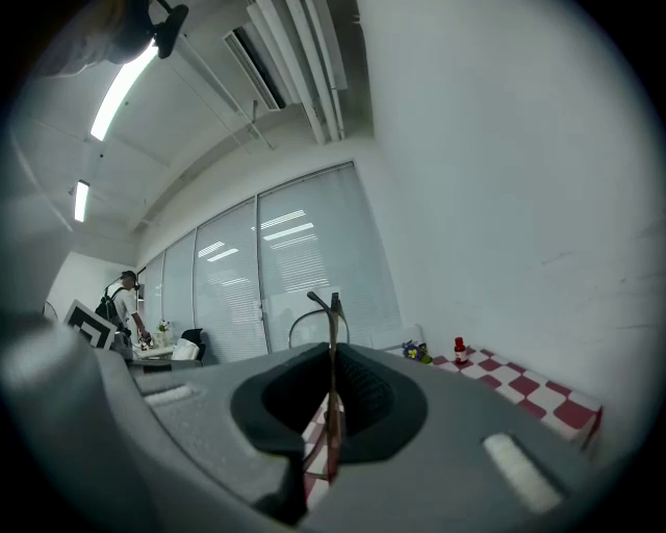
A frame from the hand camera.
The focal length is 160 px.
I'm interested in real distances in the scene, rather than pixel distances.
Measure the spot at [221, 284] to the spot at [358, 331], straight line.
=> About 1.43 m.
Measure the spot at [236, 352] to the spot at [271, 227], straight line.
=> About 1.25 m.
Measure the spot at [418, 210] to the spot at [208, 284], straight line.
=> About 2.12 m.
